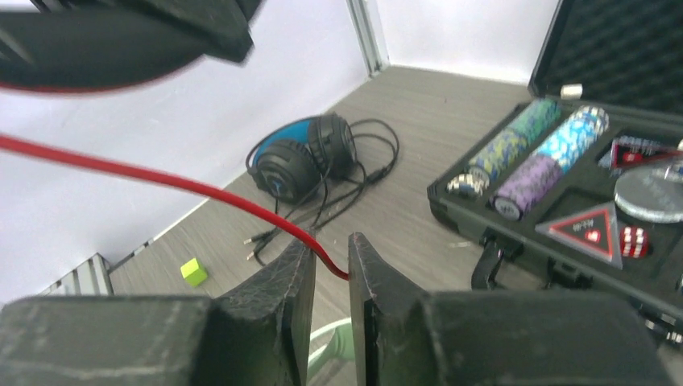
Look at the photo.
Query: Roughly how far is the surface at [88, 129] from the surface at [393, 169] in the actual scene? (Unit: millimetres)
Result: About 501 mm, straight-line.
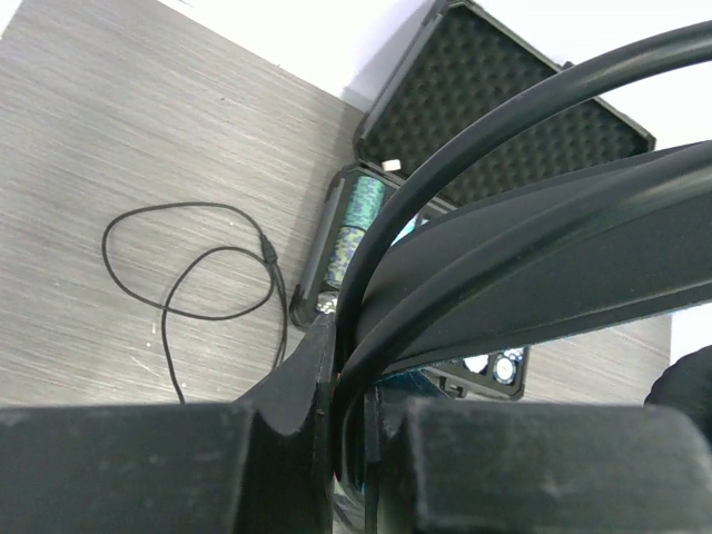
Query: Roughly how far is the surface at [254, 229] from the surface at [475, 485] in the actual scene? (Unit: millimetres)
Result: About 558 mm, straight-line.
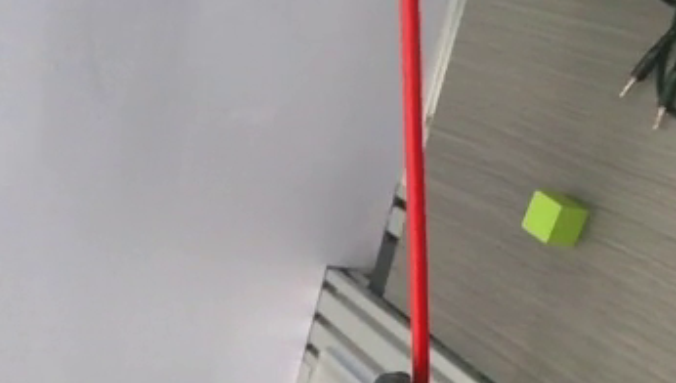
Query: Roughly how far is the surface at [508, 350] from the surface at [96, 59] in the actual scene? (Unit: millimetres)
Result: About 338 mm, straight-line.
